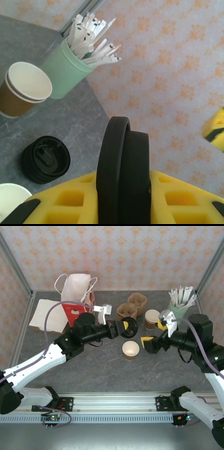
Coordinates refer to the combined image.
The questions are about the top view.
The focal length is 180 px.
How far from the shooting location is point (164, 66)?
2.063 feet

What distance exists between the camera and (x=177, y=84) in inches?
24.29

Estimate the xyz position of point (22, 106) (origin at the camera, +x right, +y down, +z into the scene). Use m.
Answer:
(-0.178, -0.012, 0.375)

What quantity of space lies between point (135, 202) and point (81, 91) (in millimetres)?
611

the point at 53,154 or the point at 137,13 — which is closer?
the point at 53,154

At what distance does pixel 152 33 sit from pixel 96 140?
0.412 meters

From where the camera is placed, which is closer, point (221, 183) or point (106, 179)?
point (106, 179)

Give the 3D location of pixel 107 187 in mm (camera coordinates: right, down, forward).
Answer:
(-2, 29, 70)

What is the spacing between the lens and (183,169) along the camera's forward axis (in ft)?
2.136

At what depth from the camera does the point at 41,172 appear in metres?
0.345

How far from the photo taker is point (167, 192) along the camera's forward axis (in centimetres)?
6.8

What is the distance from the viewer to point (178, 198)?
0.227ft

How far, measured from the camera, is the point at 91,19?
0.438 m

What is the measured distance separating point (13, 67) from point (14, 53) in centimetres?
19.9

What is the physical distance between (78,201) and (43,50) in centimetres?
63.8

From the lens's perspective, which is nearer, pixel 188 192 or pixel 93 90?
pixel 188 192

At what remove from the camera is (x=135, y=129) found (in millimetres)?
721

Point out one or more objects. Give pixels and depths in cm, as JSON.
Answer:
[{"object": "lid", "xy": [45, 159], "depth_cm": 38.2}]
